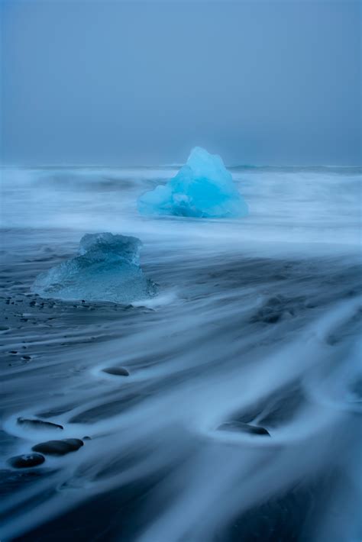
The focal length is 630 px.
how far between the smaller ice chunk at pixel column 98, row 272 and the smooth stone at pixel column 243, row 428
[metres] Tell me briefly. Roughly 1.67 meters.
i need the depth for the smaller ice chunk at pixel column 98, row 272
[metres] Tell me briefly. Estimated at 3.43 meters.
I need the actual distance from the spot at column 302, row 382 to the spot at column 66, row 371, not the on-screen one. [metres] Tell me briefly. Roughly 0.88 meters.
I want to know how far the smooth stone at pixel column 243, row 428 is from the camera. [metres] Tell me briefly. Depth: 1.97 meters.
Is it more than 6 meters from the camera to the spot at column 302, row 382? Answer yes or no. no
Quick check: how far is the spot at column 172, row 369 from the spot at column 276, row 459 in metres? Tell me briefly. approx 0.66 meters
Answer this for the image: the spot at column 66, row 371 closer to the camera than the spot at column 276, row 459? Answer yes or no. no
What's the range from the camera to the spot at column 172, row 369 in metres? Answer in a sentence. That's 2.38 meters.
